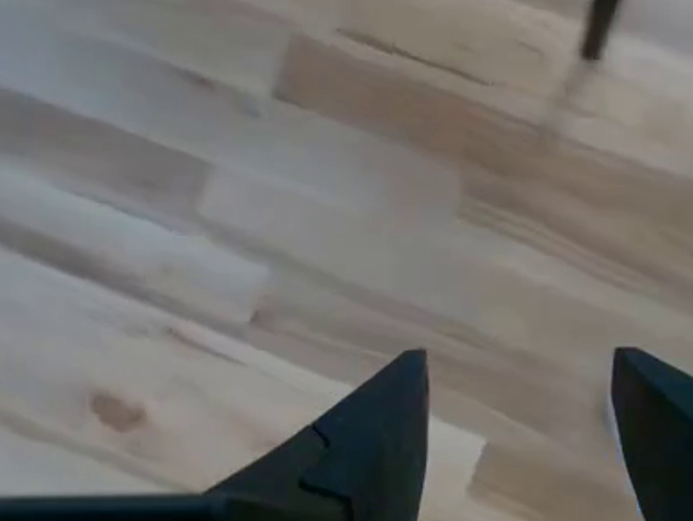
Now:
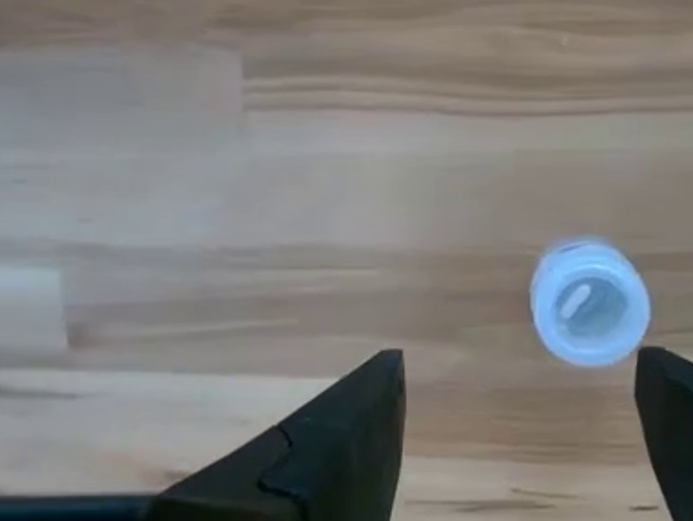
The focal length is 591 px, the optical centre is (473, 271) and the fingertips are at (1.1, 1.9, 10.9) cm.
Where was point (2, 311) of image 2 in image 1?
[209, 279]
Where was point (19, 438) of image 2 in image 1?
[173, 375]
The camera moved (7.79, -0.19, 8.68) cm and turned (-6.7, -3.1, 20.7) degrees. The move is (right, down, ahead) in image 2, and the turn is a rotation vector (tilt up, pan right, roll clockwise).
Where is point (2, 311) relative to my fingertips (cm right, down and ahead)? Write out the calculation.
In image 1: (209, 279)
Lens distortion: small
Without the rotation = (209, 279) rotated by (6.7, 3.1, -20.7) degrees = (254, 297)
Parallax in x = 254 - 2 = 252 px
Pixels from centre = 254 - 473 = -219 px
Depth = (focal length × move right - pixels from centre × move ahead) / parallax = (591 × 7.79 - (-219) × 8.68) / 252 = (4603.89 - (-1900.92)) / 252 = 6504.81 / 252 = 25.8 cm
Right of the camera ≈ -20.9 cm
Down from the camera ≈ 1.8 cm
Offset = (right, down, depth) - fingertips = (-20.9, 1.8, 25.8) - (1.1, 1.9, 10.9) = (-22.0, -0.1, 14.9) cm
Between the fingers? no
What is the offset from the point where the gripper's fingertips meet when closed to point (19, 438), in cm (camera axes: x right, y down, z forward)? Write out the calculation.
In image 1: (173, 375)
Lens distortion: small
Without the rotation = (173, 375) rotated by (6.7, 3.1, -20.7) degrees = (259, 393)
Parallax in x = 259 - 19 = 240 px
Pixels from centre = 259 - 473 = -214 px
Depth = (focal length × move right - pixels from centre × move ahead) / parallax = (591 × 7.79 - (-214) × 8.68) / 240 = (4603.89 - (-1857.52)) / 240 = 6461.41 / 240 = 26.9 cm
Right of the camera ≈ -21.0 cm
Down from the camera ≈ 7.7 cm
Offset = (right, down, depth) - fingertips = (-21.0, 7.7, 26.9) - (1.1, 1.9, 10.9) = (-22.1, 5.8, 16.0) cm
Between the fingers? no
